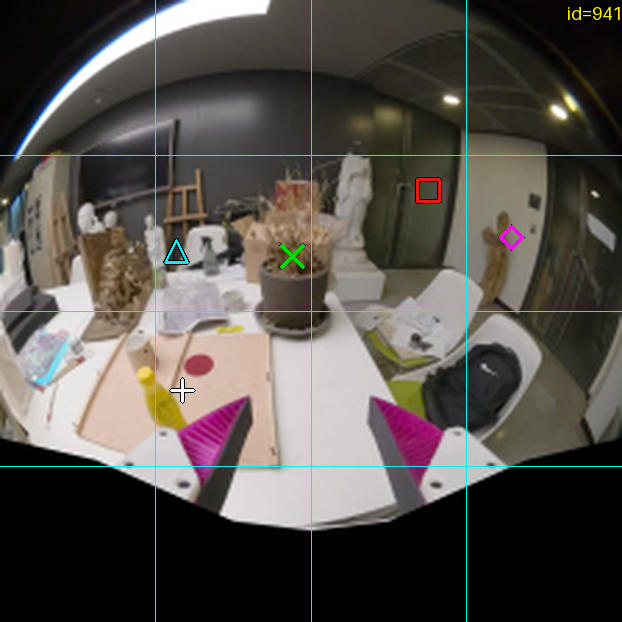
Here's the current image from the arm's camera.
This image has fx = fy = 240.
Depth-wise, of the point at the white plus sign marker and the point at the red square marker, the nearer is the point at the white plus sign marker.
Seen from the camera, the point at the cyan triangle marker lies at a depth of 2.48 m.
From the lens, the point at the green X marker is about 0.73 m away.
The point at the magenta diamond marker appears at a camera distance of 2.40 m.
